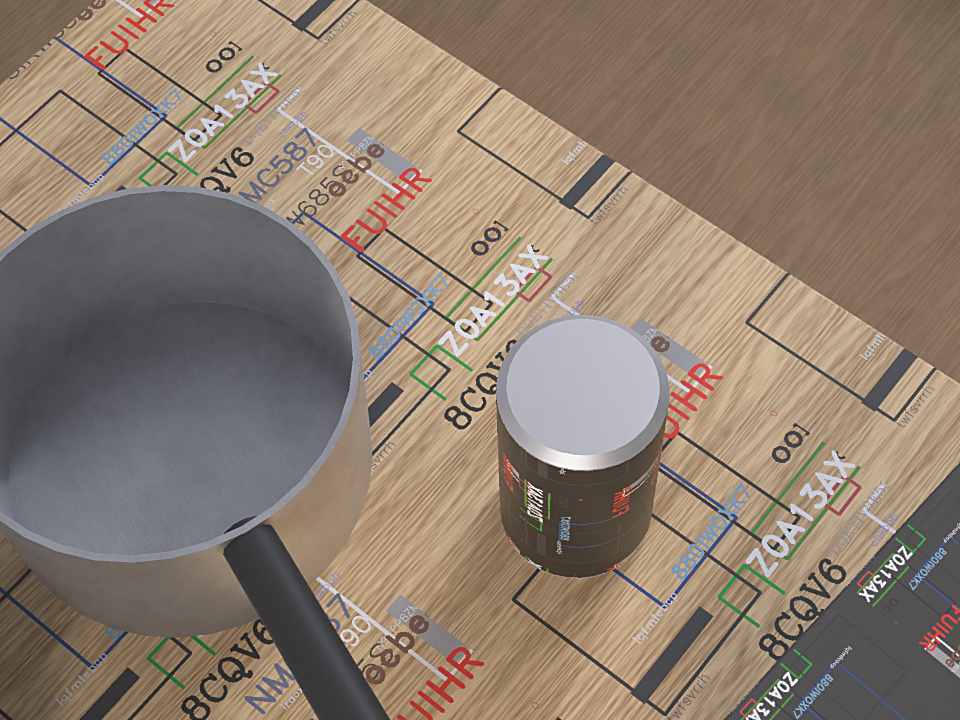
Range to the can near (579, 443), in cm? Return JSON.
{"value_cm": 67.0}
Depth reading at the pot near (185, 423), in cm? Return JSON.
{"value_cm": 80.9}
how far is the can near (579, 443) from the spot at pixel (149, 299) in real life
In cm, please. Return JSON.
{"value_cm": 25.5}
